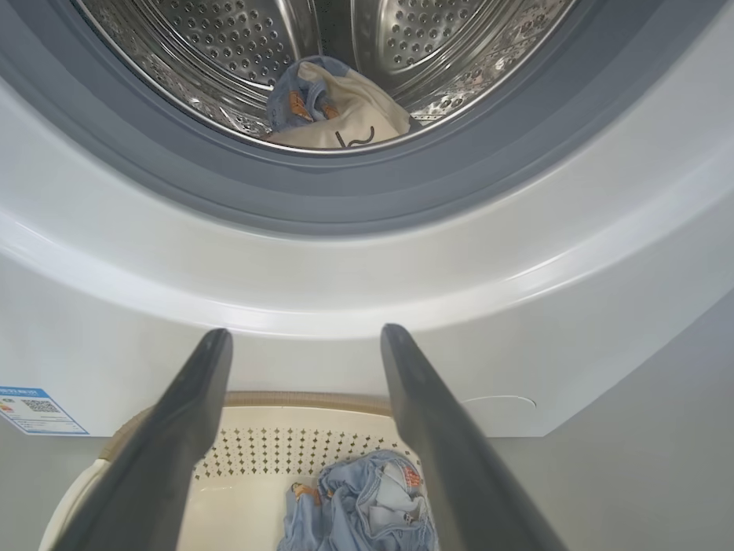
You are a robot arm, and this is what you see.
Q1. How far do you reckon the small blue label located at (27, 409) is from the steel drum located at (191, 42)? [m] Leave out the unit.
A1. 0.438

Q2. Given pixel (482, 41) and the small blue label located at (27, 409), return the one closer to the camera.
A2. small blue label located at (27, 409)

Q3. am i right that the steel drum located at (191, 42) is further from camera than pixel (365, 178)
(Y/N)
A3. Y

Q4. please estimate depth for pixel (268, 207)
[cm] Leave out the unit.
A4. 21.3

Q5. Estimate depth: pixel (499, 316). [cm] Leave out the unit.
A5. 27.7

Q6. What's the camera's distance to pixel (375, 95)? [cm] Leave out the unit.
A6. 35.7

